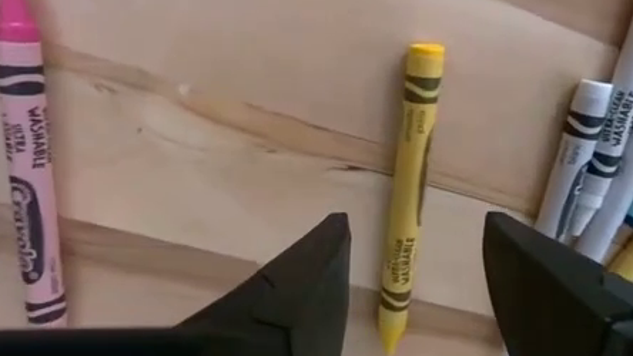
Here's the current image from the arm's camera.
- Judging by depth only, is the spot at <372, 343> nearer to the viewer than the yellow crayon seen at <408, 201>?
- Nope
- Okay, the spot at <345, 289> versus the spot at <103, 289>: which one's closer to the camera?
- The spot at <345, 289>
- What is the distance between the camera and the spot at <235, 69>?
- 4.5 inches
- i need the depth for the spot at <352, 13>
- 4.3 inches
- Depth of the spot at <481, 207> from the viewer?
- 5.0 inches
